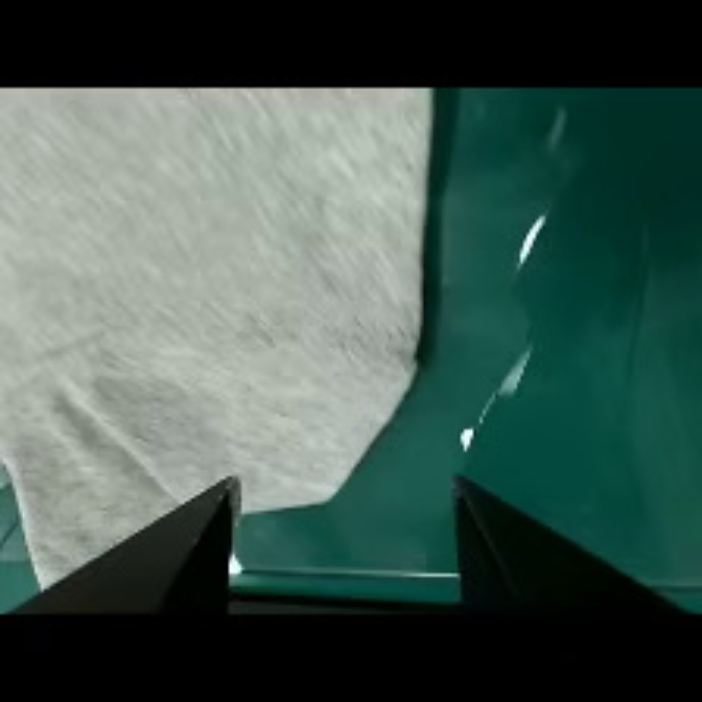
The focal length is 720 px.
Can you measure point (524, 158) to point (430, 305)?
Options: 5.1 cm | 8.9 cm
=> 5.1 cm
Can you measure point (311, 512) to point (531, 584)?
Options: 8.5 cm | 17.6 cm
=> 17.6 cm
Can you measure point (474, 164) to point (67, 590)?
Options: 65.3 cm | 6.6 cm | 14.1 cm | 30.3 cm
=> 14.1 cm
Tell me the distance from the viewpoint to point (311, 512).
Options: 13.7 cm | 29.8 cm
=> 29.8 cm
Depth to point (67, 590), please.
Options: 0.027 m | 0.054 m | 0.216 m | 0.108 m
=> 0.108 m
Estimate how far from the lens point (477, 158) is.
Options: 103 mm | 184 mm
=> 184 mm
